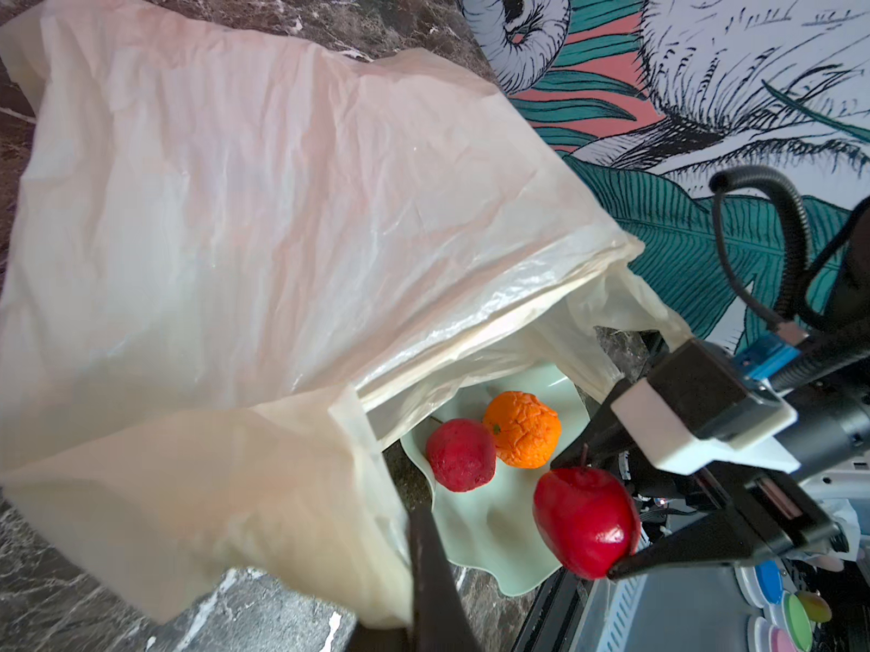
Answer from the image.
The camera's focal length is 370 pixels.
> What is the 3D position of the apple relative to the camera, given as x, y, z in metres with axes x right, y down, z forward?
(0.087, 0.097, 0.184)
